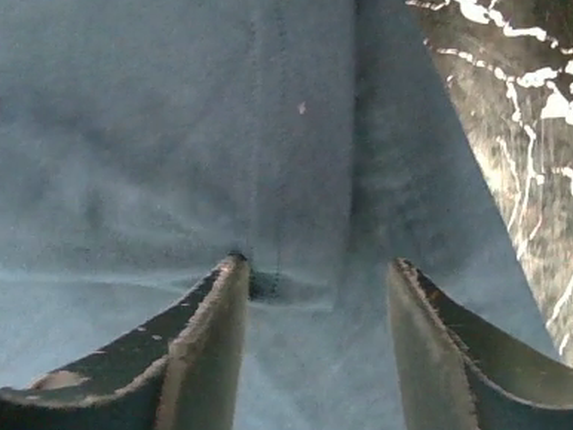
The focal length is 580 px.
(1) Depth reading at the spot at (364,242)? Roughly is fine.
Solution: 16 cm.
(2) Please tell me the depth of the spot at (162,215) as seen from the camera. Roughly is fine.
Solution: 16 cm.
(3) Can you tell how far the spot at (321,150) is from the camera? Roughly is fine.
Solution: 15 cm.
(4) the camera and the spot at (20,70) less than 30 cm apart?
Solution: Yes.
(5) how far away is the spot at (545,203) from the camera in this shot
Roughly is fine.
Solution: 15 cm.
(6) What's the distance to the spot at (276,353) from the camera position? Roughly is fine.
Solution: 17 cm.
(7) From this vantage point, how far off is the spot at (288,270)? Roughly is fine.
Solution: 16 cm.
